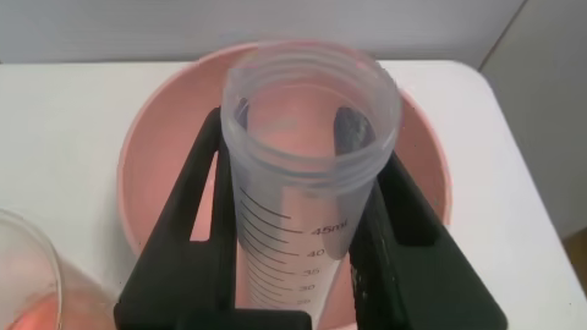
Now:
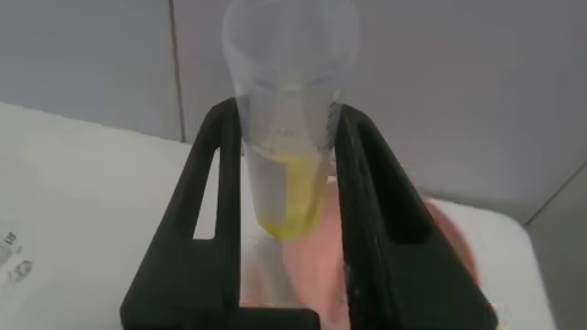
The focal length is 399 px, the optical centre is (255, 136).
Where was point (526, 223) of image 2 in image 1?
[480, 65]
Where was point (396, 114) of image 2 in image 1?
out of view
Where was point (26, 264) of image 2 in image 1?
out of view
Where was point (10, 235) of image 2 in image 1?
out of view
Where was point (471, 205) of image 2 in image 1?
[409, 58]
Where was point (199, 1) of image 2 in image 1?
out of view
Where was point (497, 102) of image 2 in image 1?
out of view
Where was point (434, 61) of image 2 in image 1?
out of view
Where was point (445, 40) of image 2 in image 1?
out of view
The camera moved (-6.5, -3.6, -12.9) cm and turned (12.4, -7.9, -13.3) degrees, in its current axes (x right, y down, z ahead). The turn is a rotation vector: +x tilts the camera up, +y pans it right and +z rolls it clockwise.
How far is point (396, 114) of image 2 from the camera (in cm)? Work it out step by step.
In image 1: out of view, so can't triangulate
Depth by eye: about 37.4 cm
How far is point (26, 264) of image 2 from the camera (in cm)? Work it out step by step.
In image 1: out of view, so can't triangulate
Depth by eye: about 35.8 cm
